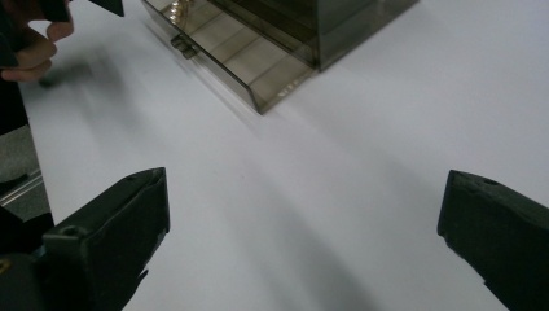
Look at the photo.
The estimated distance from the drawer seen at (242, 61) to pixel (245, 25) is 5.8 cm.
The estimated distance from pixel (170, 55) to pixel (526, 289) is 32.0 cm.
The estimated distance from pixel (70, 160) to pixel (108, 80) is 9.7 cm.
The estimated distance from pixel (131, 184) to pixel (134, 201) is 0.9 cm.
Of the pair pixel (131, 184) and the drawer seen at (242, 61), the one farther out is the drawer seen at (242, 61).
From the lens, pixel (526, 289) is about 6.3 cm away.
